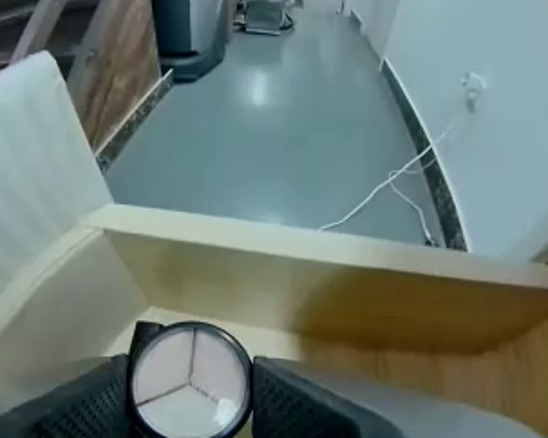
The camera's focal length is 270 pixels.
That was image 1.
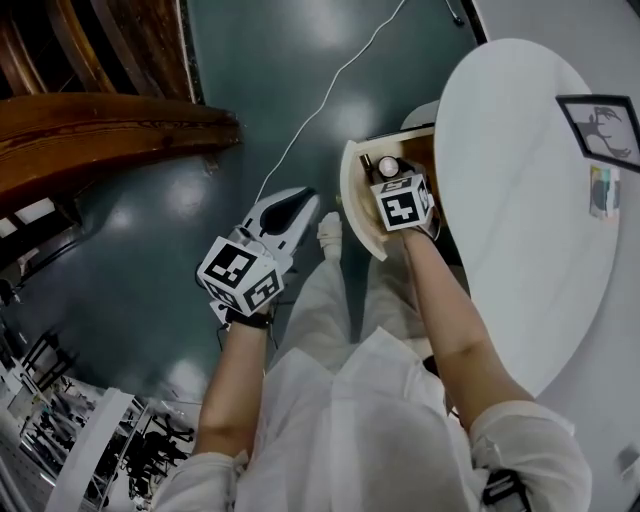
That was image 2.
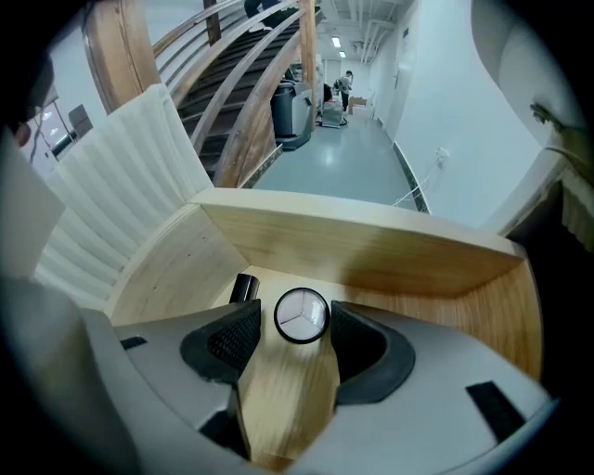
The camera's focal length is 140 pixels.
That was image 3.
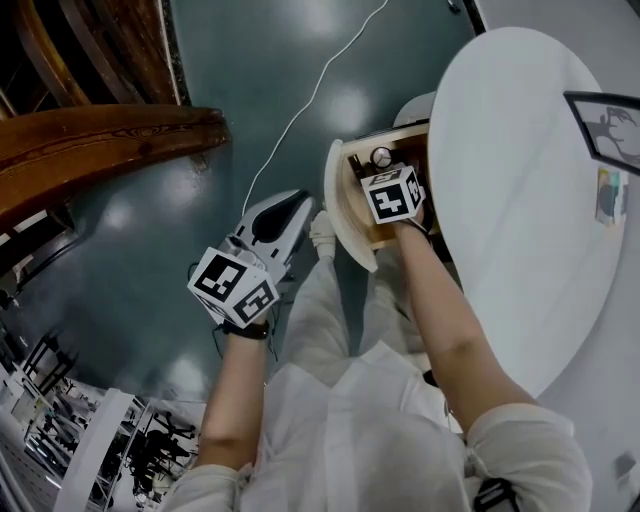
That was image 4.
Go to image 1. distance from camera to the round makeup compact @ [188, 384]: 0.096 m
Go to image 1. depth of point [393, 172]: 1.174 m
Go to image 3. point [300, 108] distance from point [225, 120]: 0.819 m
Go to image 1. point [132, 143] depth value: 1.081 m
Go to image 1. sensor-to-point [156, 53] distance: 1.166 m
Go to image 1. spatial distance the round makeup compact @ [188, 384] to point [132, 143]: 1.217 m
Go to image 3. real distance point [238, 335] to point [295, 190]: 1.066 m
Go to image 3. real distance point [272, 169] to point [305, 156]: 0.405 m
